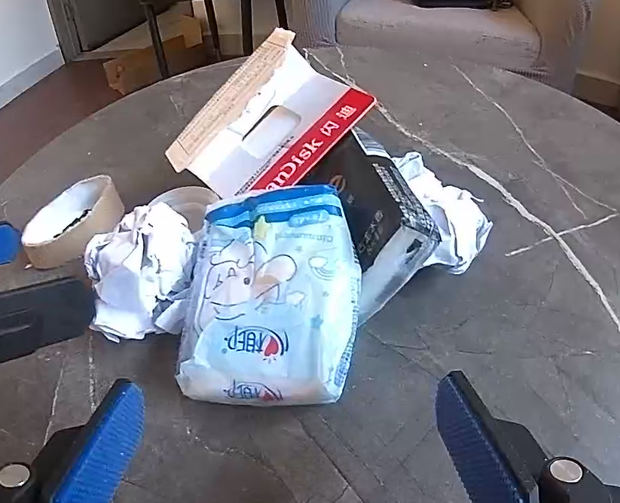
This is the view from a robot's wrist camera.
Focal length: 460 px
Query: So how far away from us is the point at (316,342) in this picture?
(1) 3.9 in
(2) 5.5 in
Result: 2
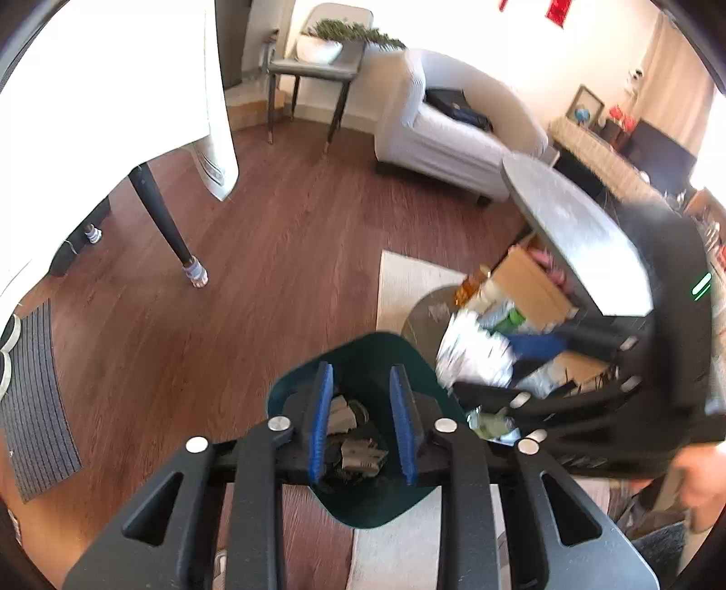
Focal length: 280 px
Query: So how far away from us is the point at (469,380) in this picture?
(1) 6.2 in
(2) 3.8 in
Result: 1
